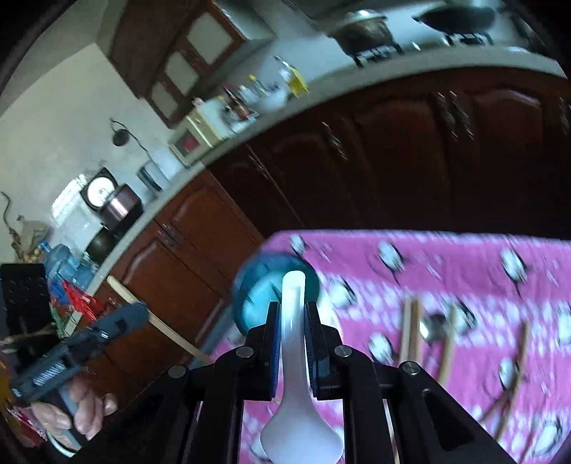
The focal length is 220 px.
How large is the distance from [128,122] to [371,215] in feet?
5.822

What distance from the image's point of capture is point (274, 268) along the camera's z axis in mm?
306

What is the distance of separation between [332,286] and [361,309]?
0.233 feet

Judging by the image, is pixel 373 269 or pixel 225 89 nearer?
pixel 373 269

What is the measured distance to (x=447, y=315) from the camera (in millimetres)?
225

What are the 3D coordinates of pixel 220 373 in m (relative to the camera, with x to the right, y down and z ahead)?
(-0.022, 0.038, 0.061)

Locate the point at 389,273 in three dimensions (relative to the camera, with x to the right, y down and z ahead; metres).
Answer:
(0.151, 0.029, 0.304)

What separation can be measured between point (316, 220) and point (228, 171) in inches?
20.38

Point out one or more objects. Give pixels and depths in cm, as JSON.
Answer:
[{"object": "white ceramic spoon", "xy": [302, 428], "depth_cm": 8.7}, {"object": "cup", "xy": [257, 300], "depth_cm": 30.4}, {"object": "metal spoon", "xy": [430, 328], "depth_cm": 22.8}]

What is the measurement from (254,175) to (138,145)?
1.064m

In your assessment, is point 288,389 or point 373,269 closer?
point 288,389

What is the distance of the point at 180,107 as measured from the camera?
1.139 meters

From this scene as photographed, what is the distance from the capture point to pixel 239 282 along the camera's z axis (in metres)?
0.295

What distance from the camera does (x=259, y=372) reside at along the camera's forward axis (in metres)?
0.069

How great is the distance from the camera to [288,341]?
105 mm

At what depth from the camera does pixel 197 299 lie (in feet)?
3.717

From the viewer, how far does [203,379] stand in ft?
0.216

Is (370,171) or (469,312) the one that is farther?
(370,171)
